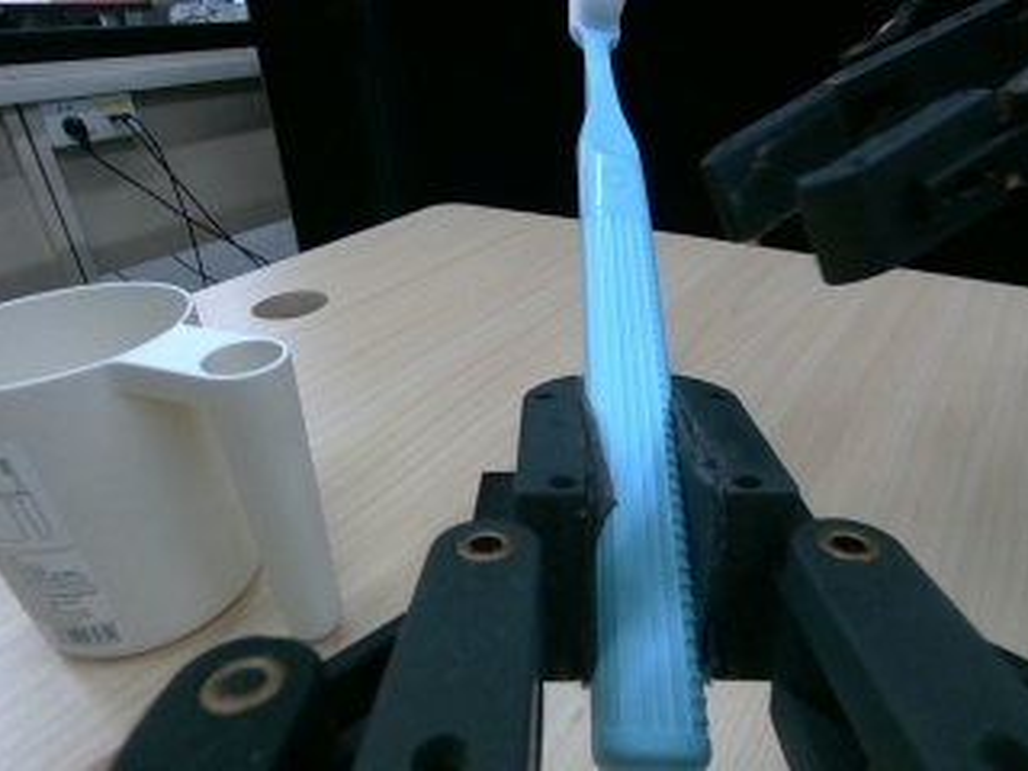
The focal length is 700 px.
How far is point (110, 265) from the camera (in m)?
1.49
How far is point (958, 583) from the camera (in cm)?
23.2
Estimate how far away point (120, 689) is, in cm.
20.5
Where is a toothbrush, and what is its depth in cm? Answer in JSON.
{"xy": [647, 676], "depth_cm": 7.2}
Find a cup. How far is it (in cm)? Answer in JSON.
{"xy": [101, 419], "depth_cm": 17.6}
